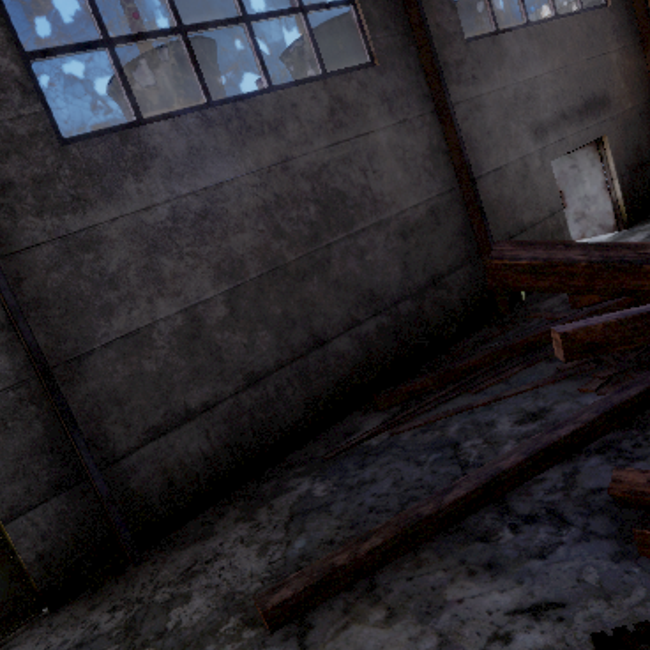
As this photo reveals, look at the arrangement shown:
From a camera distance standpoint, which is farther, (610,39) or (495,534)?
(610,39)

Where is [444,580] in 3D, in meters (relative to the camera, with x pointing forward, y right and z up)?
(4.43, 0.91, -2.00)

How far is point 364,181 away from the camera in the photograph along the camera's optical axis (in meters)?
9.41

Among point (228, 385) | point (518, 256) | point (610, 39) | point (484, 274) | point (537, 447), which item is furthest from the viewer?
point (610, 39)

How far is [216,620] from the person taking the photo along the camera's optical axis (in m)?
4.75

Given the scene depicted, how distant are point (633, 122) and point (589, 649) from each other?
14411 mm

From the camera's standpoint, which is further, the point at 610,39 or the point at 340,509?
the point at 610,39

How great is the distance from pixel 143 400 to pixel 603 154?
12341 mm

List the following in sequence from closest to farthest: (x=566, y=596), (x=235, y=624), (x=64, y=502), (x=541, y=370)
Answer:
1. (x=566, y=596)
2. (x=235, y=624)
3. (x=64, y=502)
4. (x=541, y=370)

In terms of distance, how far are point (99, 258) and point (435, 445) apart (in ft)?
14.9

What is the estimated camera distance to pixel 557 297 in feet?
36.4

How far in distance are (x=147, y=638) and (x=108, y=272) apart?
13.4 feet

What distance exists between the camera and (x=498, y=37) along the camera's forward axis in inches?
471

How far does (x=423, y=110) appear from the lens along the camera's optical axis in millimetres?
10426

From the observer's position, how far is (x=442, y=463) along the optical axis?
6301mm

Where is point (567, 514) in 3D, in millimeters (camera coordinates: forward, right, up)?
(4790, 1918, -1554)

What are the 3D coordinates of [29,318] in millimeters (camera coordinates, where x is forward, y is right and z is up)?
(5945, -3324, 70)

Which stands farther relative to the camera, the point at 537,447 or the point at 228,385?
the point at 228,385

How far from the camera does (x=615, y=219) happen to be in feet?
48.2

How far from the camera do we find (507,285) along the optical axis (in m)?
3.75

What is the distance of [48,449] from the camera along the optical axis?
5.91 metres

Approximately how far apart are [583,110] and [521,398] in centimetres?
897

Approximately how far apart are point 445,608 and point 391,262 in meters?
6.29
